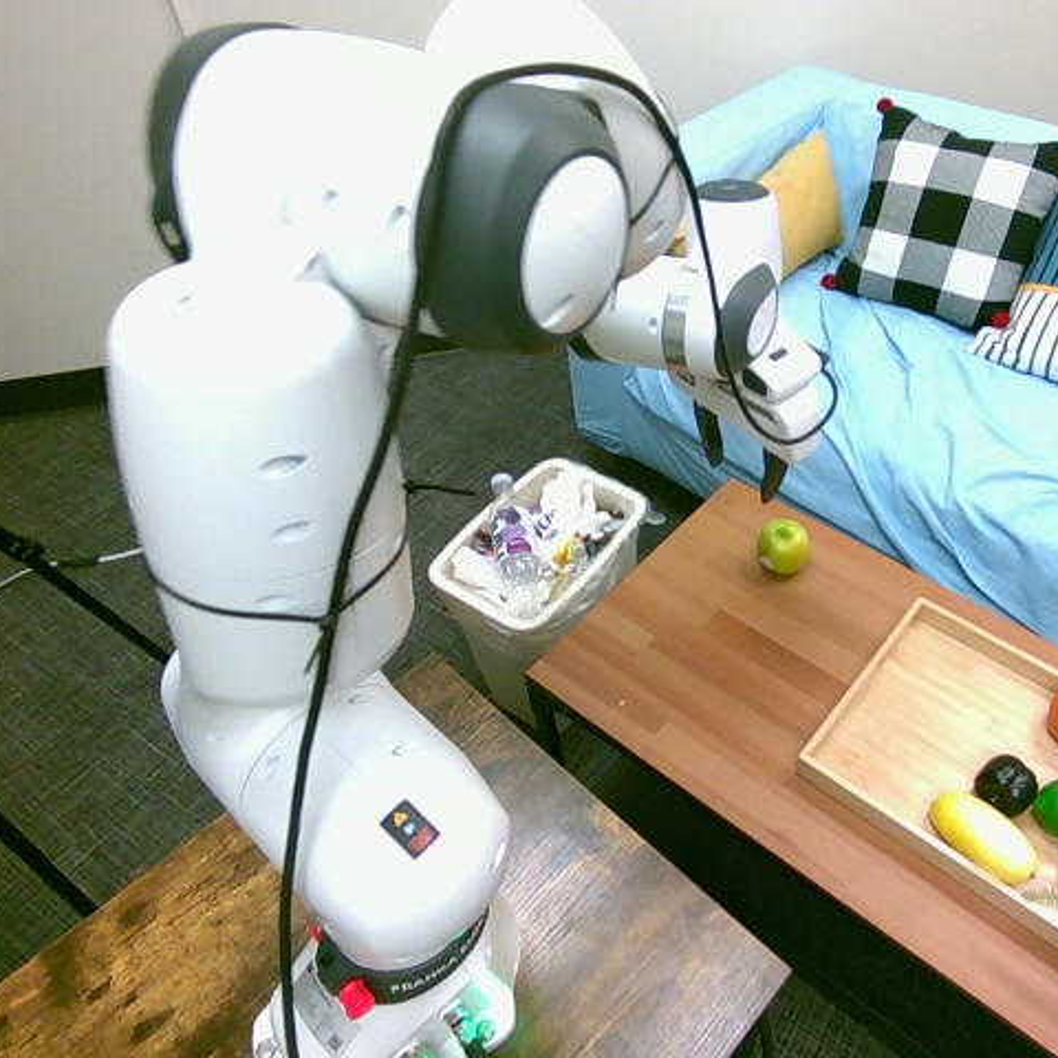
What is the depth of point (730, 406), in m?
0.923
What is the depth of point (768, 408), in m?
0.871
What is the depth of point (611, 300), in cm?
74.3
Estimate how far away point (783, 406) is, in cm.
83.1
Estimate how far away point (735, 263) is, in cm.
72.7
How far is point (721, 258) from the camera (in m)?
0.726
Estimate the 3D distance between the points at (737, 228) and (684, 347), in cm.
11.1
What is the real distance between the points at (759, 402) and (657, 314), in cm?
18.8
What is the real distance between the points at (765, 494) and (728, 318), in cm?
30.1
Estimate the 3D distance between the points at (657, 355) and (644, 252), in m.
0.219
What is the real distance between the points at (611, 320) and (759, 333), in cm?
12.8
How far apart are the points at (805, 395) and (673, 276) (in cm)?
19.0
